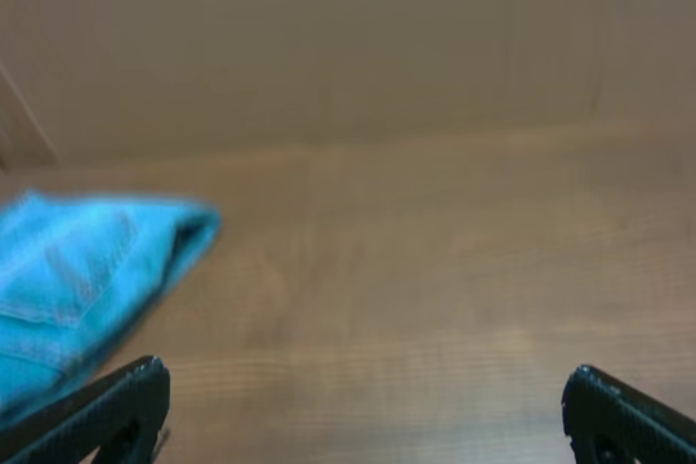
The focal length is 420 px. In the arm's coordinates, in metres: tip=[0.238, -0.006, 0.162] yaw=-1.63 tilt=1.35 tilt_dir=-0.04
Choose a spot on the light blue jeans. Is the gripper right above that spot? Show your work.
Light blue jeans: at (63, 275)
Where the gripper would land: below the image
Gap right in the image ≈ -0.255 m
Gap up in the image ≈ 0.186 m
Image right, in the arm's axes = (cos(yaw), sin(yaw)) = (cos(-1.63), sin(-1.63)) = (-0.059, -0.998)
Image up, in the arm's axes = (-sin(yaw), cos(yaw)) = (0.998, -0.059)
Move = gap right · image right + gap up · image up = -0.255 · (-0.059, -0.998) + 0.186 · (0.998, -0.059) = (0.201, 0.244) m
Target = tip + move = (0.238, -0.006) + (0.201, 0.244) = (0.439, 0.238) m
Length of the move = √(0.201² + 0.244²) = 0.316 m
Lined up (within 0.02 m)? 0.316 ≥ 0.02, so no
